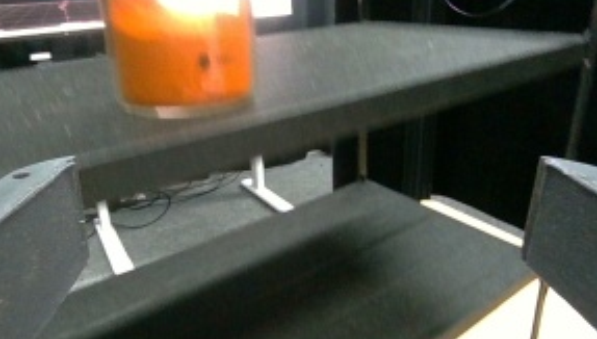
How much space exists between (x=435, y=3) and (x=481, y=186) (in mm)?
568

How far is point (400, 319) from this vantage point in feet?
1.366

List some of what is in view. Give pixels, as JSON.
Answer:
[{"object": "jar", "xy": [175, 13]}]

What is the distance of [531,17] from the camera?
4.077ft

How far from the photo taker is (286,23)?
252.6cm

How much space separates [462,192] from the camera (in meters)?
1.416

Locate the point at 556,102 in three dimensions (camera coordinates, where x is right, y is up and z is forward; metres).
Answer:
(0.604, 0.159, 1.110)

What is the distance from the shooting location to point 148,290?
46.4 cm

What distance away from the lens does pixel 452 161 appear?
1.431 metres

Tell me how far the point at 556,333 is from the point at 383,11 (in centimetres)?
120.5

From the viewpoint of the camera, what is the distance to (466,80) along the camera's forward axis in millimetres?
242

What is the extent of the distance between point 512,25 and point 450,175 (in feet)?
1.525

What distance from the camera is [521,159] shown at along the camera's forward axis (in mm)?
1218

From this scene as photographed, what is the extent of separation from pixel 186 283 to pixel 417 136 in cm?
101.9

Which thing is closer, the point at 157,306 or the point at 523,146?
the point at 157,306

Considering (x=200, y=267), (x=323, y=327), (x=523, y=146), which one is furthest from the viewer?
(x=523, y=146)

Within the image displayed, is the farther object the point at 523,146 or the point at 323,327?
the point at 523,146

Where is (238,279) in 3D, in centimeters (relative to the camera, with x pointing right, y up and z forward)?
(-6.4, -11.4, 47.3)
